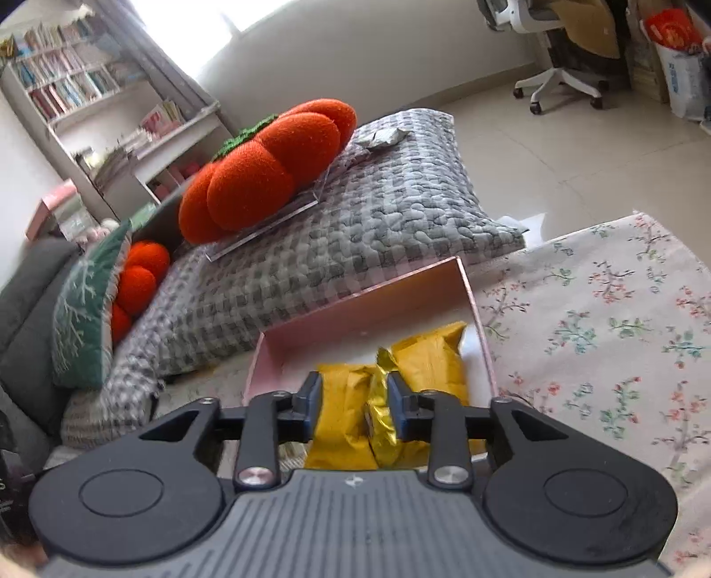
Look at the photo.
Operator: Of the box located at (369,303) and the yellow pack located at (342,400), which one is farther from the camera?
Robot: It would be the box.
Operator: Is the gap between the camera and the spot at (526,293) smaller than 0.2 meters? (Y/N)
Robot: N
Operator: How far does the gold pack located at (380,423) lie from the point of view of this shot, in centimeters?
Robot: Looks like 22.2 centimeters.
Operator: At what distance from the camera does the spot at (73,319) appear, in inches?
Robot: Roughly 20.5 inches.
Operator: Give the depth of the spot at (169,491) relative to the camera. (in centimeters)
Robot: Looks like 4.7 centimeters.
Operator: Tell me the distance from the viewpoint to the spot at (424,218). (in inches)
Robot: The depth is 14.1 inches.
